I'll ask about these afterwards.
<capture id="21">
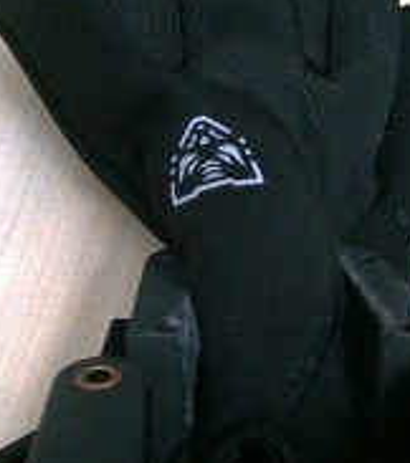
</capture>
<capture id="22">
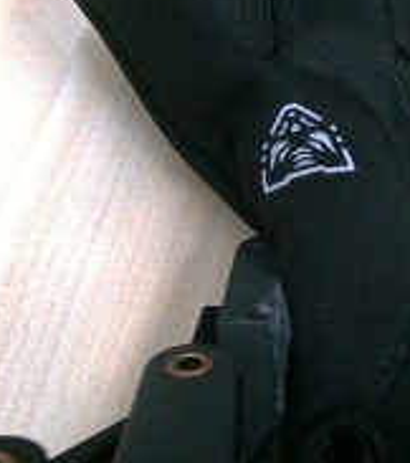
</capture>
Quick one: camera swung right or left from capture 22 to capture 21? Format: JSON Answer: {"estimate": "right"}
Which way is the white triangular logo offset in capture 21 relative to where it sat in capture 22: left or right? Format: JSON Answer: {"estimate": "left"}
